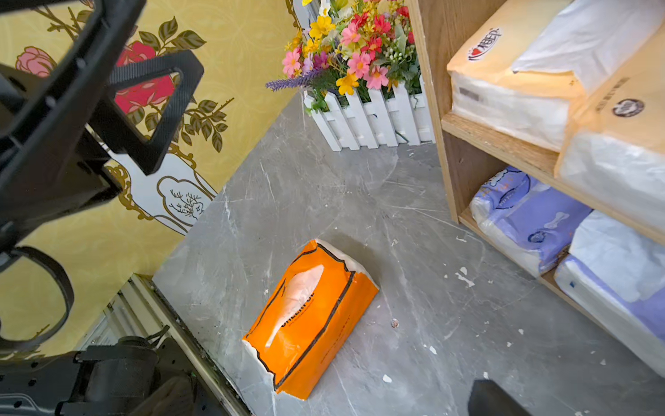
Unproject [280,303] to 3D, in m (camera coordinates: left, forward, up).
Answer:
(0.061, 0.354, -0.107)

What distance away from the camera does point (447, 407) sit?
300mm

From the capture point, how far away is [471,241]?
37.9cm

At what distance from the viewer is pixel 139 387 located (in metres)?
0.33

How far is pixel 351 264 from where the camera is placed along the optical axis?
359 millimetres

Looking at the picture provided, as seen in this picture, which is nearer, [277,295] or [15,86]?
[15,86]

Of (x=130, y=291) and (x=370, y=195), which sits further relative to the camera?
(x=130, y=291)

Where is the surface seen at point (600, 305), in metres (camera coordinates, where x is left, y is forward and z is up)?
(-0.215, 0.246, -0.074)

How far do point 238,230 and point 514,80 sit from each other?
18.97 inches

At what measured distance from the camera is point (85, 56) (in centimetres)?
10.6

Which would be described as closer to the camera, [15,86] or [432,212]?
[15,86]

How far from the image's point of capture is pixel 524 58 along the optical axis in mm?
200

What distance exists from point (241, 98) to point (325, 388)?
1.924ft

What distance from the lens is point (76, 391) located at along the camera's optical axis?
0.30 metres

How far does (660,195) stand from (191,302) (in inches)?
22.41

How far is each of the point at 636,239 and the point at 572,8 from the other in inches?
6.18

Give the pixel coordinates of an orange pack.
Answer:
(309,316)

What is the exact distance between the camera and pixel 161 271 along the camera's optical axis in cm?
59.5
